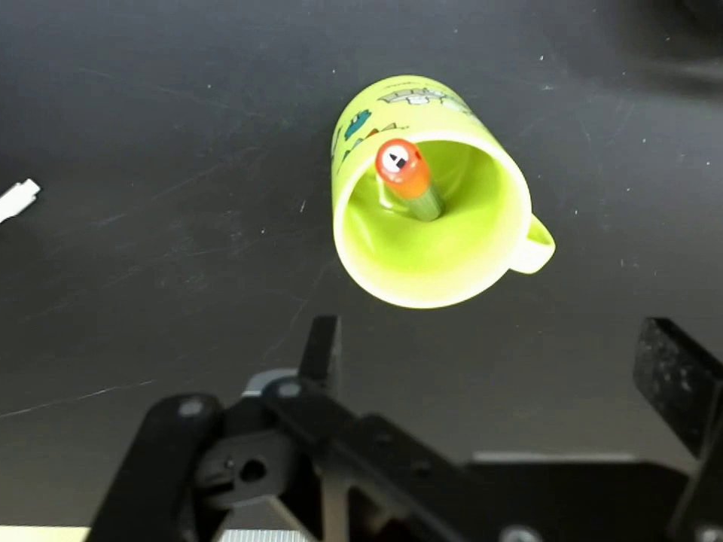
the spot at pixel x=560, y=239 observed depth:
36.0 cm
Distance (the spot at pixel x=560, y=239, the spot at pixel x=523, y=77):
11.2 cm
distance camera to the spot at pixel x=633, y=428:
47.2 cm
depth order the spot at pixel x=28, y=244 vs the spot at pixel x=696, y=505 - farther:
the spot at pixel x=28, y=244
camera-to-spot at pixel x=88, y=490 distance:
46.0 cm
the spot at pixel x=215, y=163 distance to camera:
31.7 cm
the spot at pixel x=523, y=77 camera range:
30.2 cm
